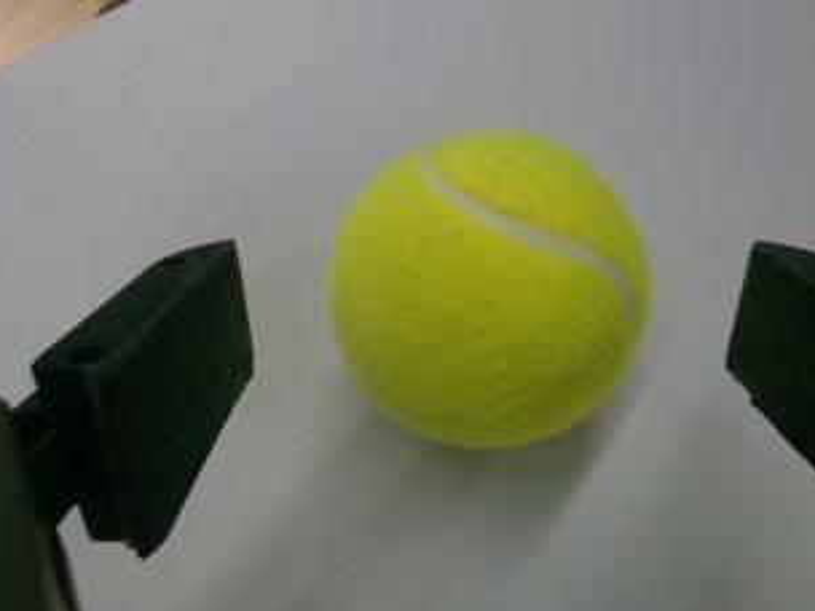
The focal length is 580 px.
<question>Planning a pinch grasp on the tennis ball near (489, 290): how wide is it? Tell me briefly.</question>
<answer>Looks like 0.06 m.</answer>
